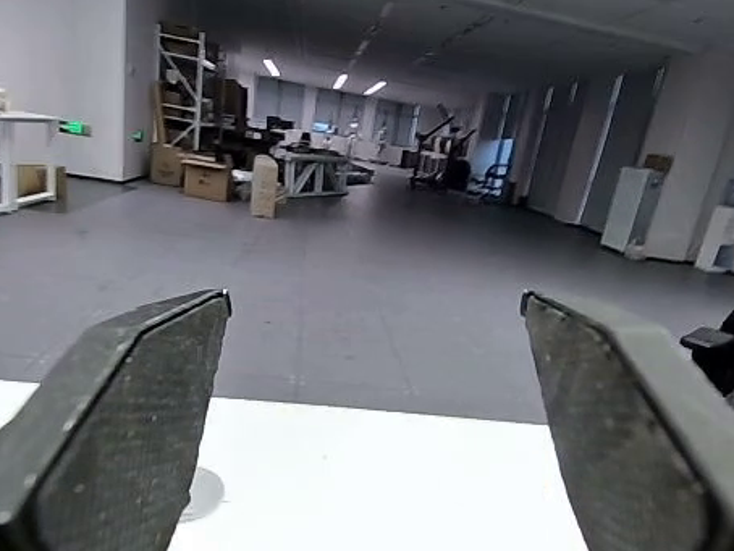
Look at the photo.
**Question:** What's the front-to-back distance from the spot at (x=584, y=357) to the spot at (x=251, y=479), relative to the camera, in inches? No need to be exact.
**Answer:** 13 inches.

**Question:** Which is the closer of the two, the spot at (x=393, y=477) or the spot at (x=73, y=357)?
**Answer:** The spot at (x=73, y=357).

**Question:** From where this photo was taken, how far away is the spot at (x=574, y=333), in inches? No need to be exact.
**Answer:** 3 inches.

**Question:** Depth reading at the spot at (x=152, y=429), in inches? No need to be exact.
**Answer:** 3 inches.

